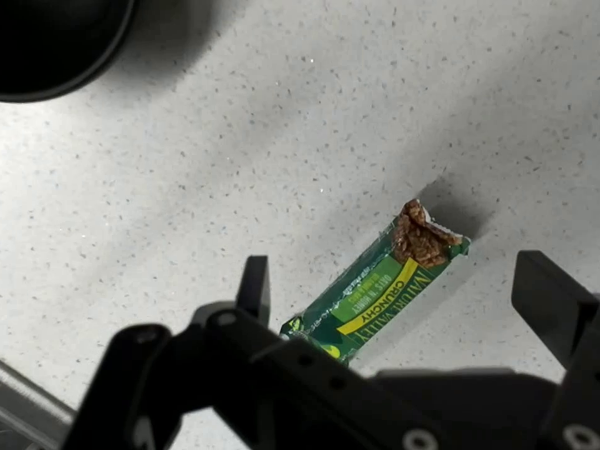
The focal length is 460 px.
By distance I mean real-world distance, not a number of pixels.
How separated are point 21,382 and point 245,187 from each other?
0.212 metres

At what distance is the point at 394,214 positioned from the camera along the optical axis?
0.281m

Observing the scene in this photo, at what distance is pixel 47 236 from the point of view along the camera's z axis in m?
0.285

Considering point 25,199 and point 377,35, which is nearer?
point 377,35

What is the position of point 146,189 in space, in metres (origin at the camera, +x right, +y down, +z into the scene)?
(-0.091, -0.021, 0.274)

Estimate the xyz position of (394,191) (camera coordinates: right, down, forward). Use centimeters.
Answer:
(5.7, -2.0, 27.7)

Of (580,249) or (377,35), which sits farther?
(580,249)

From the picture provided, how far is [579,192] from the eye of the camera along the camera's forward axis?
278mm

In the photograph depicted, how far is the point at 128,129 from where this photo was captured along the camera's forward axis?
0.859 ft

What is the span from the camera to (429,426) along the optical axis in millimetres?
74

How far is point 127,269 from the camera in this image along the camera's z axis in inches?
11.50

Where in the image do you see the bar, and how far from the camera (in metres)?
(374, 294), 0.266 metres

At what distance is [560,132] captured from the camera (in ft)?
0.871

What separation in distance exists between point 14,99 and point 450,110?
0.218 meters

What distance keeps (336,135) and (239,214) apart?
7.5cm

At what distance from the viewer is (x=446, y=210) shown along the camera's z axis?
28.1cm

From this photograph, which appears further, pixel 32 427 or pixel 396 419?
pixel 32 427

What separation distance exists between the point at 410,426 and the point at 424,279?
7.65 inches
